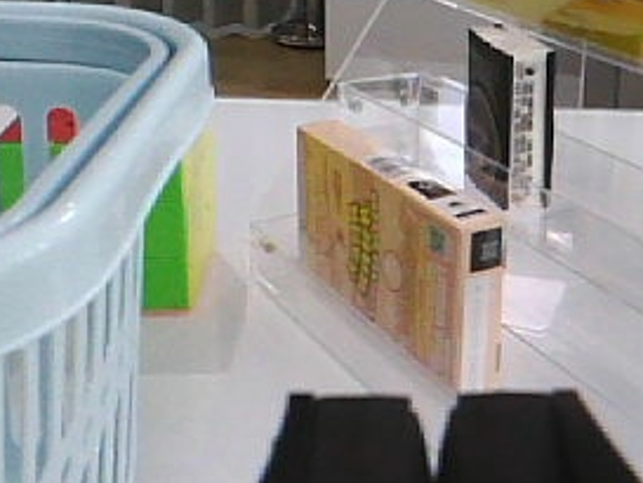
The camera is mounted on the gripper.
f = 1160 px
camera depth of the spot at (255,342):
57 cm
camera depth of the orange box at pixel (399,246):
52 cm
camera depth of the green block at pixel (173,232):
57 cm
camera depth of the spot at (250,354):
56 cm
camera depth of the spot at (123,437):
39 cm
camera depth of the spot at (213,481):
47 cm
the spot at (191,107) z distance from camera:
33 cm
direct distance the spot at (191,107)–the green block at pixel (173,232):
25 cm
